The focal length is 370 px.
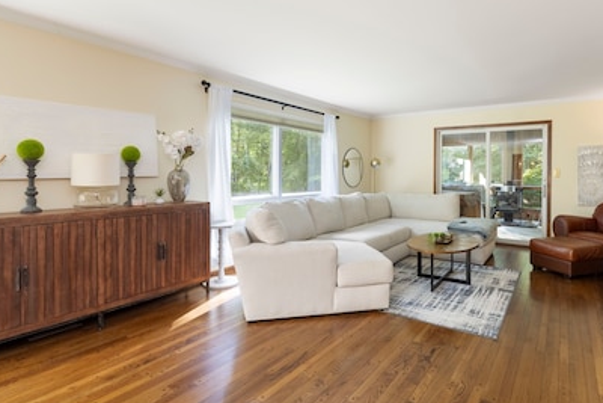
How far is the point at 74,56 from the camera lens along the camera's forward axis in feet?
10.7

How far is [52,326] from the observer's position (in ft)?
10.0

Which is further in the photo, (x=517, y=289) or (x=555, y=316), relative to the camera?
(x=517, y=289)

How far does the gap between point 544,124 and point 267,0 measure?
4993mm

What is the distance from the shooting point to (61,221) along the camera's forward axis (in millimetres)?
2900

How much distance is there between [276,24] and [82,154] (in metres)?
1.83

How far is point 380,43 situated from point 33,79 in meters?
2.78

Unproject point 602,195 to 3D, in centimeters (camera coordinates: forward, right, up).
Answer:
(486, 439, 9)

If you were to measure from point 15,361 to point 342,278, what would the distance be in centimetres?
234

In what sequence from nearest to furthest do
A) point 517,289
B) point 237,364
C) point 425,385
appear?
1. point 425,385
2. point 237,364
3. point 517,289

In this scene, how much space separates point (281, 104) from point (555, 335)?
4.14 m

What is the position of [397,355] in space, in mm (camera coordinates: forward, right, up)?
(2511, 678, -1051)

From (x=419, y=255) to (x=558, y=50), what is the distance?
98.8 inches

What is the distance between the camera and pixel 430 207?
581cm

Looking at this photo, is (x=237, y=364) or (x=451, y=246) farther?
(x=451, y=246)

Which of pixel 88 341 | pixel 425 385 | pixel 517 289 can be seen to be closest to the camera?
pixel 425 385

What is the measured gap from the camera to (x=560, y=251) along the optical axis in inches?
156

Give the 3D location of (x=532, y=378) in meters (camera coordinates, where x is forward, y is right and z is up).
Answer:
(2.12, 1.42, -1.07)

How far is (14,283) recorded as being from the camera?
107 inches

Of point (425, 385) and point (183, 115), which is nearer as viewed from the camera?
point (425, 385)

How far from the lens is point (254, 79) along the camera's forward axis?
4.45 metres

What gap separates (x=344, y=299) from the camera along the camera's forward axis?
10.7 feet

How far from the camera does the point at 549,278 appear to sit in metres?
3.98
